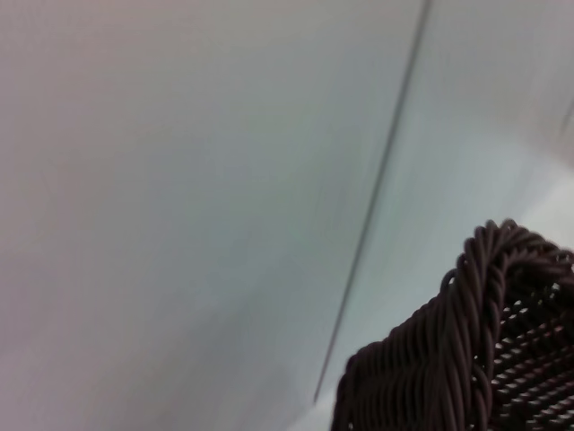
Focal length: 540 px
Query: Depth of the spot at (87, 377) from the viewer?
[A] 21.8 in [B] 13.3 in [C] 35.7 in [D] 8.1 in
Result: [D]
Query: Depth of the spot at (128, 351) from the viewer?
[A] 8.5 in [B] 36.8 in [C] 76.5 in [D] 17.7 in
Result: [A]
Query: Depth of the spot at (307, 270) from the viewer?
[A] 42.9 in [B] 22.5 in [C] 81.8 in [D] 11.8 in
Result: [D]
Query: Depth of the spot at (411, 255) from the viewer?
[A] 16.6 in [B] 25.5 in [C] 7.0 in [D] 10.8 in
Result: [A]
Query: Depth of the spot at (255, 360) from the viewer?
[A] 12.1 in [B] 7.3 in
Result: [A]
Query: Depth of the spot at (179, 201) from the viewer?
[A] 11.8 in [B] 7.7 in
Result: [B]
